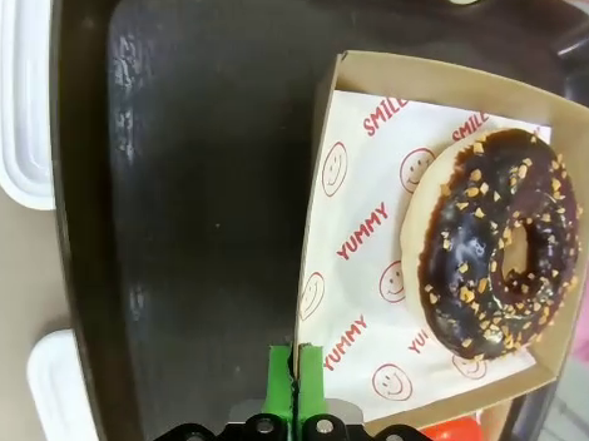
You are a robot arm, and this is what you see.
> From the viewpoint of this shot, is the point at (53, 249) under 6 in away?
no
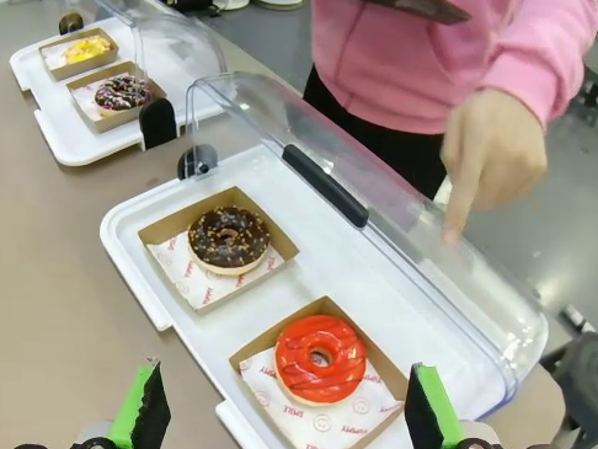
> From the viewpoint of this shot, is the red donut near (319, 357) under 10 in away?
no
